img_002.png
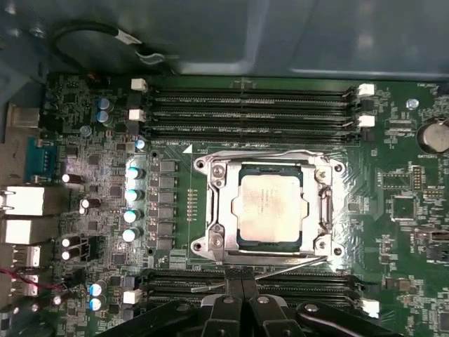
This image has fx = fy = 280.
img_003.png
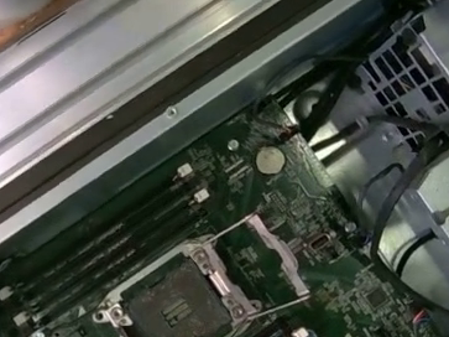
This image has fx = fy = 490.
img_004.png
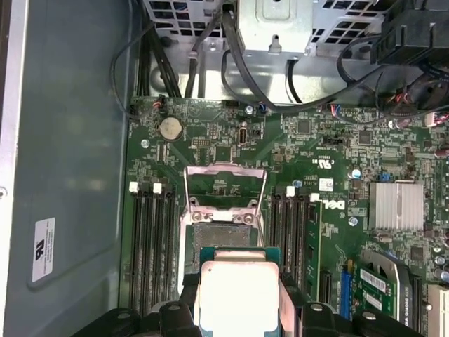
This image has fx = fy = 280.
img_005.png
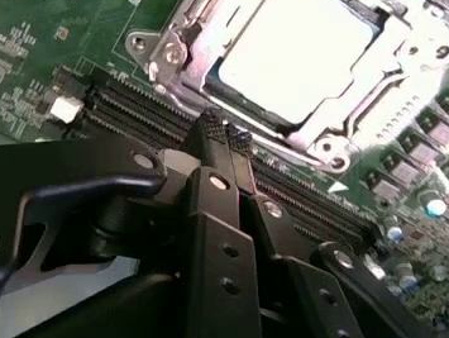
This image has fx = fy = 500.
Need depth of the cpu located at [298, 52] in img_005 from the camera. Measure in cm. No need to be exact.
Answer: about 18 cm
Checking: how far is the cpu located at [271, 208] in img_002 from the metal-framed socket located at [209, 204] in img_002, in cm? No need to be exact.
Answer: about 4 cm
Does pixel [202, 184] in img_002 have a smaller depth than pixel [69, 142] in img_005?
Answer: nope
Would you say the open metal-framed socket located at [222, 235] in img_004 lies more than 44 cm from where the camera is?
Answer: nope
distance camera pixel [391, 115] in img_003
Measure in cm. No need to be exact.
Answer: about 37 cm
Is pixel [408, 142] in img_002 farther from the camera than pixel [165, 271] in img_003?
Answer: nope
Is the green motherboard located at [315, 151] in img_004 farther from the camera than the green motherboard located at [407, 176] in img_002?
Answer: yep
